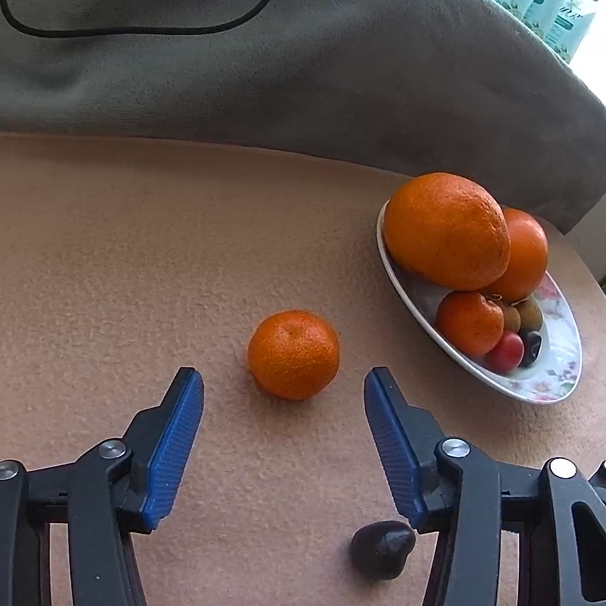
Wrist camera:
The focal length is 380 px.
Q1. To get to the tan cloth at <15, 269> in this view, which way must the small mandarin slide, left or right?
A. left
B. right
A1. A

Q2. With the gripper camera view in mind, would the small mandarin be wider than 2cm?
A. No
B. Yes
A2. B

